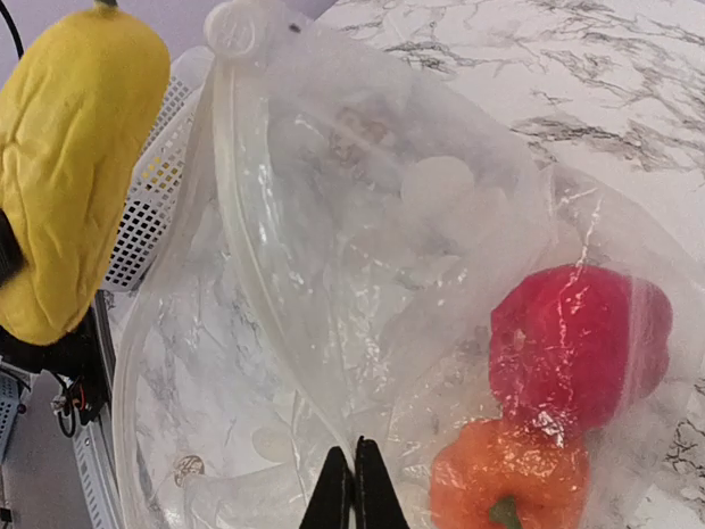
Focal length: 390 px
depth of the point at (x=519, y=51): 30.3 cm
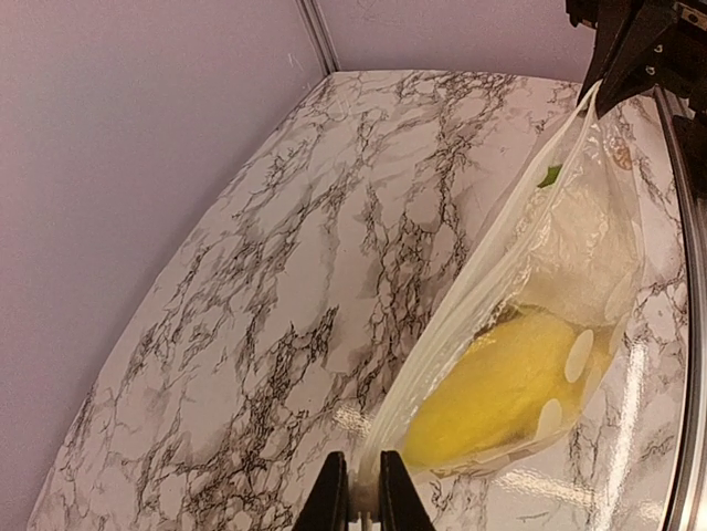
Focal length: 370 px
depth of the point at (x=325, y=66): 80.4 cm
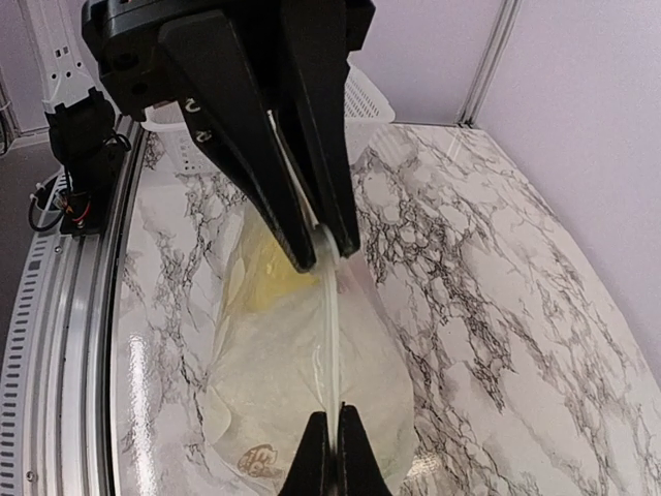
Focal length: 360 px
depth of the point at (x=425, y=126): 68.7 cm
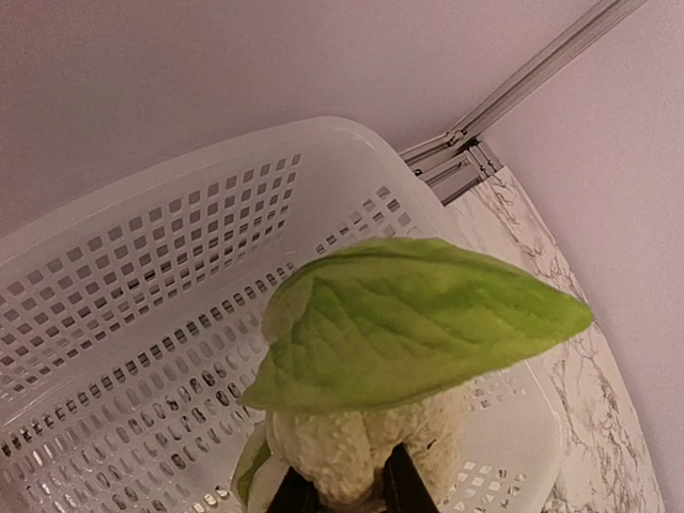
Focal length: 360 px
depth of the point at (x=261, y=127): 18.9 cm
